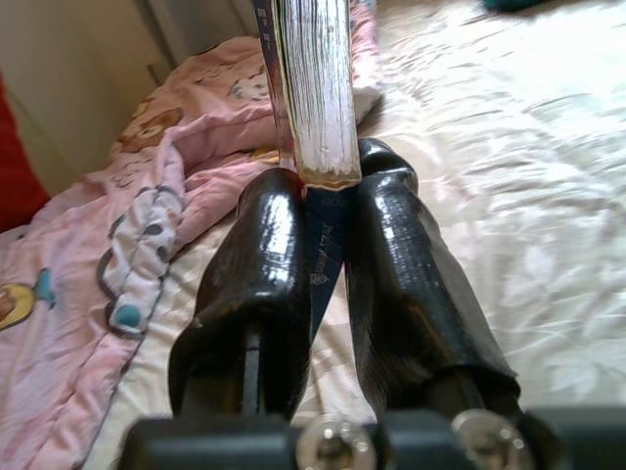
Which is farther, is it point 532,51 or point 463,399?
point 532,51

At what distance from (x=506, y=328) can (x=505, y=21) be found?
816mm

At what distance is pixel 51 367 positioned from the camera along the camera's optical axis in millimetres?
381

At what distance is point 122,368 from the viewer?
39.2 centimetres

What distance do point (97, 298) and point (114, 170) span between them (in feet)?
1.375

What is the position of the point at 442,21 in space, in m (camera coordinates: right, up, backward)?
(0.336, 0.533, -0.970)

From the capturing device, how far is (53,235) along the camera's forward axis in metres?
0.505

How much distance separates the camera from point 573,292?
0.333m

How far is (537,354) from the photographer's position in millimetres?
301

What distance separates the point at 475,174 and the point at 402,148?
0.422 ft

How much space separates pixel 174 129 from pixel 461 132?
0.438 meters

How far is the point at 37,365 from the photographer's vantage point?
14.92 inches

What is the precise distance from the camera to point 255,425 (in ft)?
0.172

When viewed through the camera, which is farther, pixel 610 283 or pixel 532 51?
pixel 532 51

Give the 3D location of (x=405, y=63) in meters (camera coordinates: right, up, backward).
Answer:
(0.206, 0.365, -0.833)

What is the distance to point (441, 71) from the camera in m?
0.752

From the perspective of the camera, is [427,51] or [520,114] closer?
[520,114]

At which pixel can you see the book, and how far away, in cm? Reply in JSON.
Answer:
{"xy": [313, 87], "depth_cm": 7.5}
